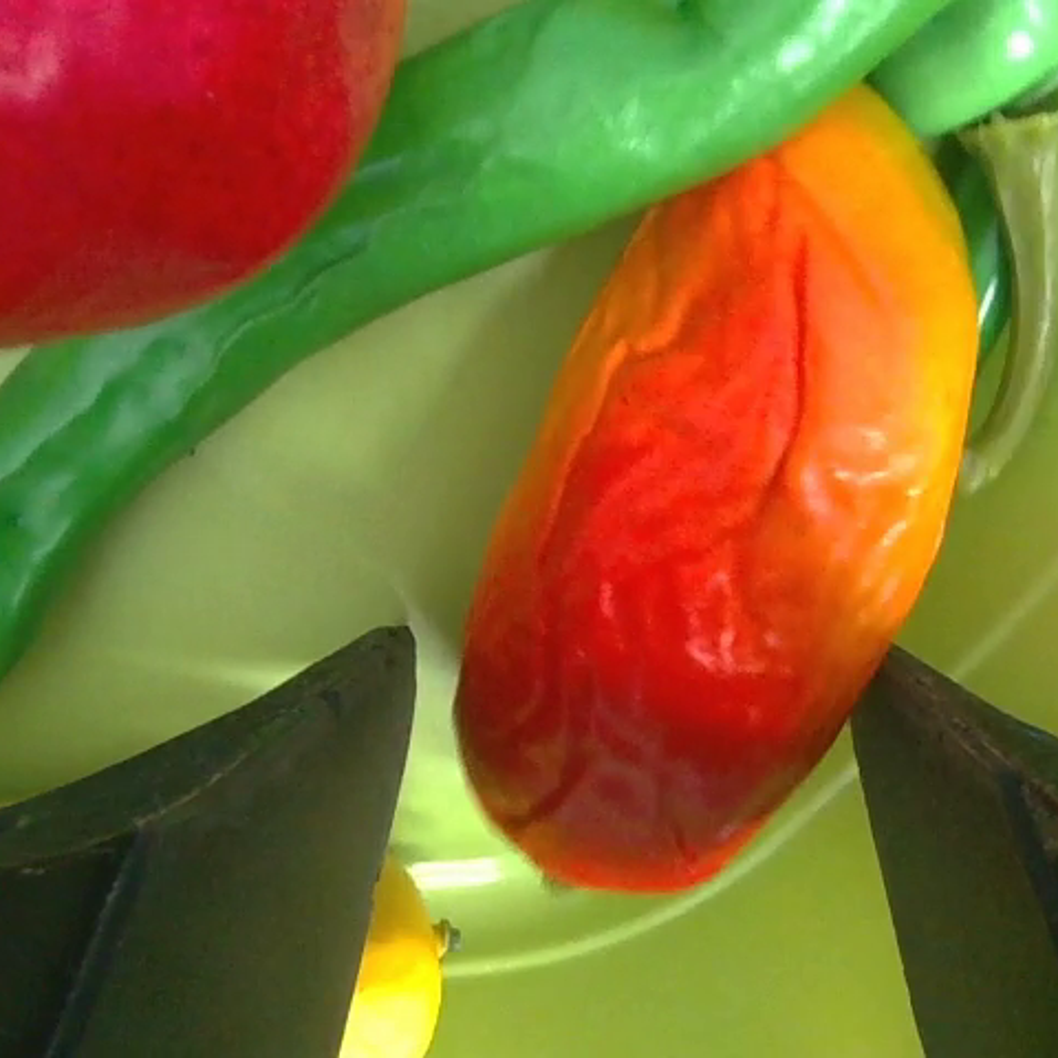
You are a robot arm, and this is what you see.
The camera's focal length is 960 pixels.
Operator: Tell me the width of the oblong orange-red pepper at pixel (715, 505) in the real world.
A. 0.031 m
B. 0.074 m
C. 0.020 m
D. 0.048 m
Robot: D. 0.048 m
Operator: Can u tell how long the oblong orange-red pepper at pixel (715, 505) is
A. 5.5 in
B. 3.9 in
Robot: B. 3.9 in
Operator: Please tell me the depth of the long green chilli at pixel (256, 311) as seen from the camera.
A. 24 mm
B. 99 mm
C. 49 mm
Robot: B. 99 mm
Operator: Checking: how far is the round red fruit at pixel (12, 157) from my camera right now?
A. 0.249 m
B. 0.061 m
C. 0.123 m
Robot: B. 0.061 m
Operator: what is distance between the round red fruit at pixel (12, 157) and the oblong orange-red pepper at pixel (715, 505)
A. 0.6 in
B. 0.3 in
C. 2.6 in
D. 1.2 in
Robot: C. 2.6 in
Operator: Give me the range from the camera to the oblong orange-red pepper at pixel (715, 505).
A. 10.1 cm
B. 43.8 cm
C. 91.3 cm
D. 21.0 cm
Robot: A. 10.1 cm
